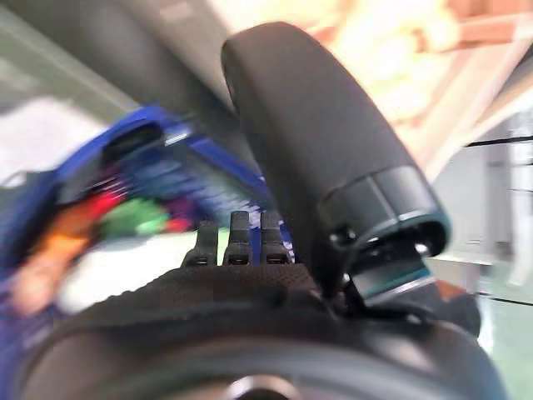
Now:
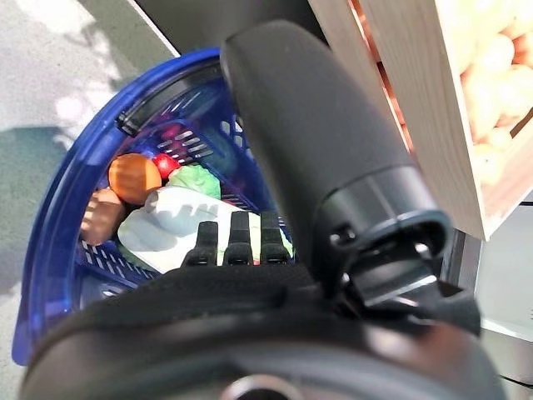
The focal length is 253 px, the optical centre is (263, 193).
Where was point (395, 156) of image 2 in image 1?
on the gripper
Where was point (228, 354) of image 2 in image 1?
on the gripper
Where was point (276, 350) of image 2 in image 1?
on the gripper
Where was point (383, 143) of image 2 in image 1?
on the gripper
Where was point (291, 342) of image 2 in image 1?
on the gripper
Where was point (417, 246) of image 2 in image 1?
on the gripper
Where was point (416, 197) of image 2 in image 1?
on the gripper
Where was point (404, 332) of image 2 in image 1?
on the gripper
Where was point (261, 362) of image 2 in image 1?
on the gripper
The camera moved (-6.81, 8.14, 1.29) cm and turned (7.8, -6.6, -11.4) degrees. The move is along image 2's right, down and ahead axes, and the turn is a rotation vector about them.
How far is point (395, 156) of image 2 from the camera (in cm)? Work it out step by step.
Match in image 1: it moves with the camera, so can't triangulate
Estimated depth ≈ 5.7 cm
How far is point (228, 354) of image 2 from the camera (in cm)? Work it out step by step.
Match in image 1: it moves with the camera, so can't triangulate
Estimated depth ≈ 5.0 cm
